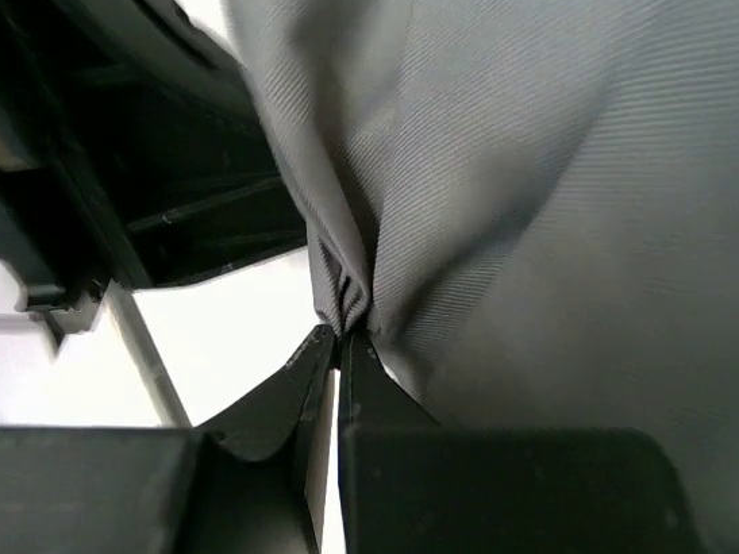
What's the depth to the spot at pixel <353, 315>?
roughly 13.8 cm
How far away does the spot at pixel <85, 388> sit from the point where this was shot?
roughly 40.5 cm
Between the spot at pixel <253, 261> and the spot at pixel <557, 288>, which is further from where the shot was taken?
the spot at pixel <253, 261>
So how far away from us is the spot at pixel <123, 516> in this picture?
roughly 3.1 cm
